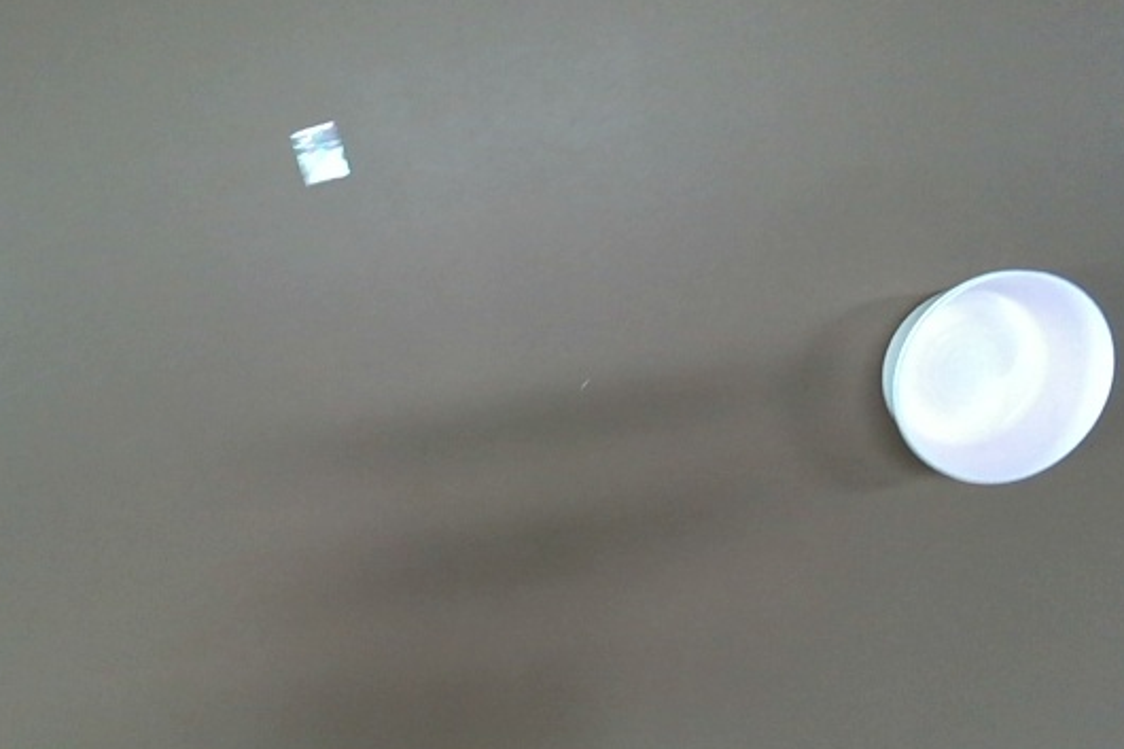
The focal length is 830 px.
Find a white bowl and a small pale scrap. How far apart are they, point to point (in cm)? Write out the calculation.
White bowl: pixel (997, 372), depth ≈ 49.1 cm
Small pale scrap: pixel (319, 147), depth ≈ 45.9 cm
Gap in the image plane ≈ 41.8 cm
Depth gap = 49.1 - 45.9 = 3.2 cm
Total distance = √(gap in the image plane² + depth gap²) = √(41.8² + 3.2²) = 41.9 cm
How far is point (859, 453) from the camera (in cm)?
50.9
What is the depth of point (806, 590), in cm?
53.5
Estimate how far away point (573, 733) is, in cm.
56.4
